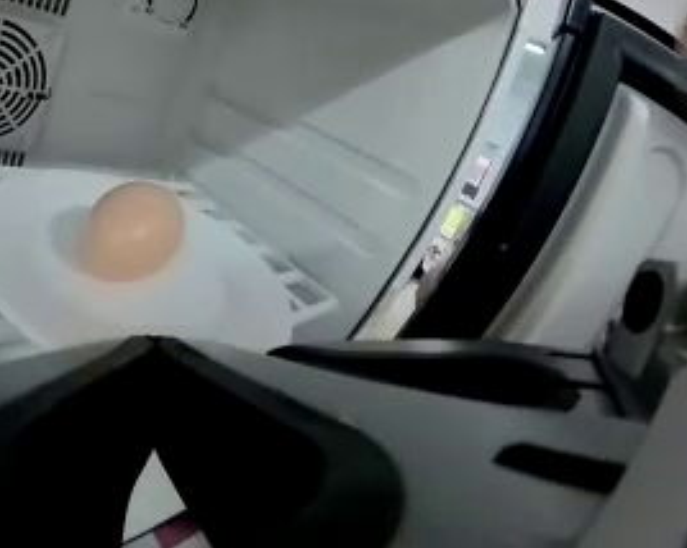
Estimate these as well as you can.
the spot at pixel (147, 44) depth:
21.6cm
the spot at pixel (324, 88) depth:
23.9cm
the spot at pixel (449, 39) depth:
20.7cm
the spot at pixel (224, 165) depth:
28.0cm
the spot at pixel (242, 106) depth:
26.3cm
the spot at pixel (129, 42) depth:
20.3cm
